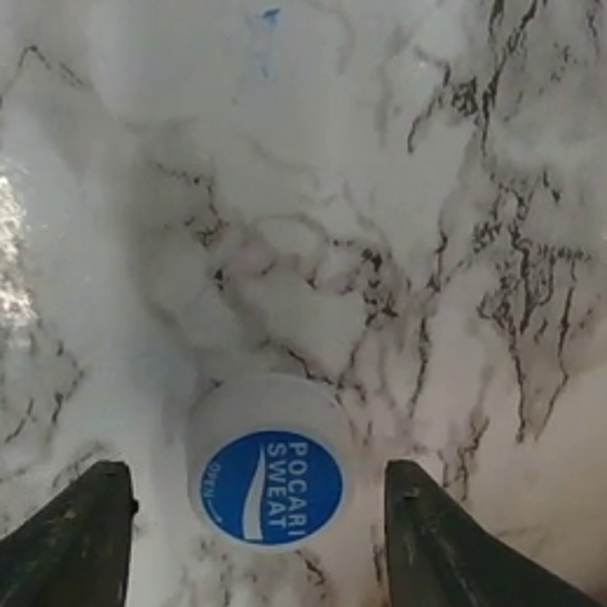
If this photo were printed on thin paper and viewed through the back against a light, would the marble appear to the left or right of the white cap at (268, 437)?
left
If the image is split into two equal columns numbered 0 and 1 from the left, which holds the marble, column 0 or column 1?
column 1
